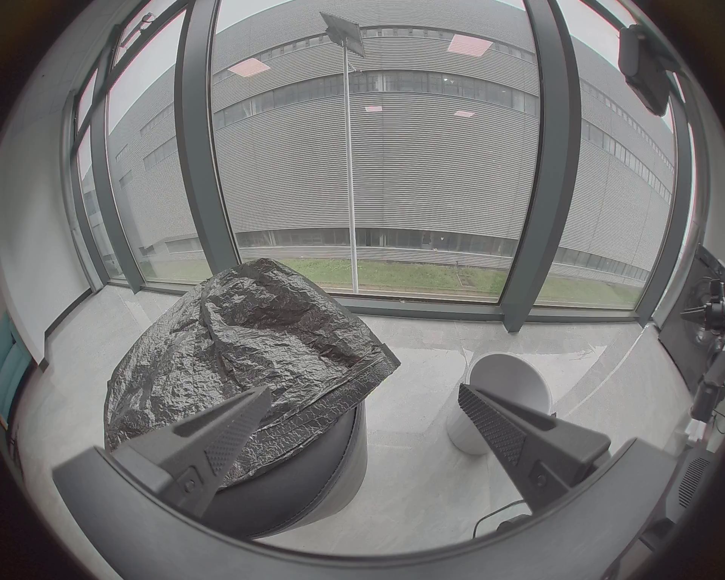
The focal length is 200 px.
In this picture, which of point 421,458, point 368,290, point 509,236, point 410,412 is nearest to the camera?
point 421,458

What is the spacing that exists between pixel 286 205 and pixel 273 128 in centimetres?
32.9

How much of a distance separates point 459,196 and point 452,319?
54.8 cm

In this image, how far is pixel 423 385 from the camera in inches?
24.35

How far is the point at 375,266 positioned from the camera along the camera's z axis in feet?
2.981

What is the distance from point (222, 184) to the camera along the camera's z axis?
737 millimetres

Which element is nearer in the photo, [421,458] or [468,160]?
[421,458]

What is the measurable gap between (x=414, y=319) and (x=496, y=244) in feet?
1.669

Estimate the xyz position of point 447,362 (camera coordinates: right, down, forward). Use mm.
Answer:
(326, 276, 687)

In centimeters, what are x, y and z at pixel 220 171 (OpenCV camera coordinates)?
(-66.5, -55.8, 70.2)

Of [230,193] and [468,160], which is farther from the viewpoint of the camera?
[230,193]

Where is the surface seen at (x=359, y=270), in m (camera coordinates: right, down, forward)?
(-0.013, -0.094, 0.935)

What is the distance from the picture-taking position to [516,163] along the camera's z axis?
0.541 meters

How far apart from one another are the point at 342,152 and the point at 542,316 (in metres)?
1.221

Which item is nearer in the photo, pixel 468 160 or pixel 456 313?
pixel 468 160

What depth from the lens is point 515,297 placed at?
2.411 feet

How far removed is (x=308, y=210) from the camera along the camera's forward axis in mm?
787

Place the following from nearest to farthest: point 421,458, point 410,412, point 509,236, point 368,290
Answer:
1. point 421,458
2. point 410,412
3. point 509,236
4. point 368,290

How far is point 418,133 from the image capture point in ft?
1.835

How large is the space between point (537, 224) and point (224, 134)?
1359mm

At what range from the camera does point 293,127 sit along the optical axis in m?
0.587

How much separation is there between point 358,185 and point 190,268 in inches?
47.44

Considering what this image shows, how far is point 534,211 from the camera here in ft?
1.927
